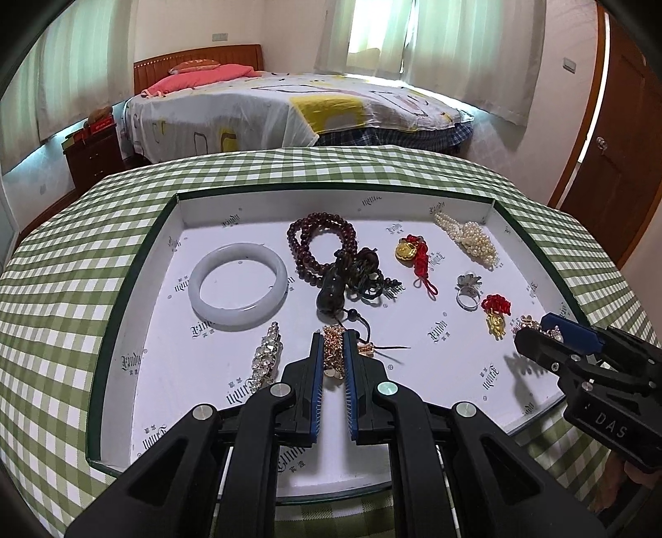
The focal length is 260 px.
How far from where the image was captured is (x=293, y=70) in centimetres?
178.7

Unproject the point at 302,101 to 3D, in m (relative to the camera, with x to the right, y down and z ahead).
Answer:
(-0.064, -0.345, 0.409)

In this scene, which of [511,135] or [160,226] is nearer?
[160,226]

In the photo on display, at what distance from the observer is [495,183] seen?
43.9cm

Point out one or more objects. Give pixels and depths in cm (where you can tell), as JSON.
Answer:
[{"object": "ring", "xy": [469, 291]}, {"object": "crystal clip", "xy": [267, 360], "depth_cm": 12.5}, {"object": "gold chain", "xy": [333, 354]}, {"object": "white jade bangle", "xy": [238, 285]}, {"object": "white-lined tray", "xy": [136, 265], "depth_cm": 12.7}, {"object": "wooden door", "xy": [612, 136]}]

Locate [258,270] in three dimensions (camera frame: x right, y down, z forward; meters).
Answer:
(-0.054, -0.004, 0.176)

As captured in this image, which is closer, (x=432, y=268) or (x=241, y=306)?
(x=241, y=306)

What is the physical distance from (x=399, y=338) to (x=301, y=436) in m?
0.10

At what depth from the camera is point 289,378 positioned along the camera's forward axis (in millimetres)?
84

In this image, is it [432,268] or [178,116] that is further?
[178,116]

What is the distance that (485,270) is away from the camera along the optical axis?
0.668 ft

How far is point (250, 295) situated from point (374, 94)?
94.9 cm

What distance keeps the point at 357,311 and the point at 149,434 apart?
0.15 metres

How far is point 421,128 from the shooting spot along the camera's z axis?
0.81 m

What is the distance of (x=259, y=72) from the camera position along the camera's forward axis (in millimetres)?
1674

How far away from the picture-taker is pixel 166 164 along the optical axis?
0.35 m

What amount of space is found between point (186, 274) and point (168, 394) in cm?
9.1

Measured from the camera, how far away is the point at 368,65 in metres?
1.32
